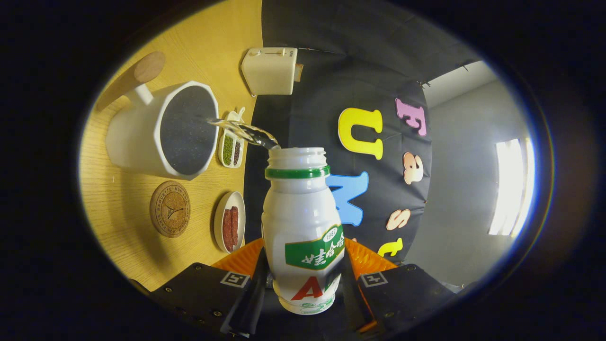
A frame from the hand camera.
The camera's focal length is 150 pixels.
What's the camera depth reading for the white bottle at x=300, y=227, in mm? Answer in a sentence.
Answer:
Relative to the camera, the white bottle at x=300, y=227 sits at a depth of 78 millimeters.
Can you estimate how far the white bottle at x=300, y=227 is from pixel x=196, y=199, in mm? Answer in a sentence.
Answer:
The 3D distance between pixel x=196, y=199 and the white bottle at x=300, y=227 comes to 237 millimeters.
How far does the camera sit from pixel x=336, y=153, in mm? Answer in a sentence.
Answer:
Relative to the camera, pixel x=336, y=153 sits at a depth of 663 millimeters.
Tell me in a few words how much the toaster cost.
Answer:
Can't tell from the photo.
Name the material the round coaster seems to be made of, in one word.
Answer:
Cork
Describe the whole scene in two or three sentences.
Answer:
A gripper holds an open white bottle with a green label while liquid streams towards it from a white pot. On the yellowish wood-look surface are a round brown coaster, a cream toaster and dishes holding red and green items. Colourful letters are fixed to a black backdrop, and the wide-angle view appears turned on its side.
